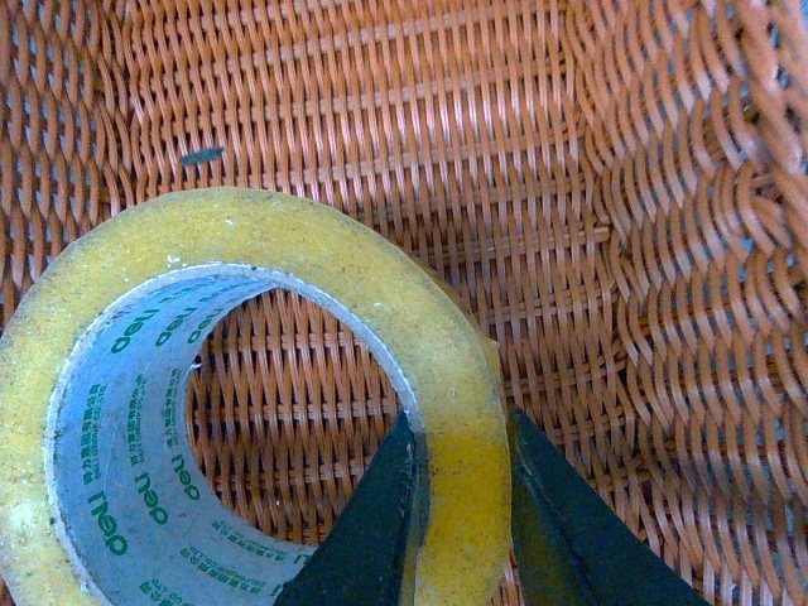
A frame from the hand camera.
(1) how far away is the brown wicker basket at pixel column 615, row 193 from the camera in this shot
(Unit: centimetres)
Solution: 16.2 cm
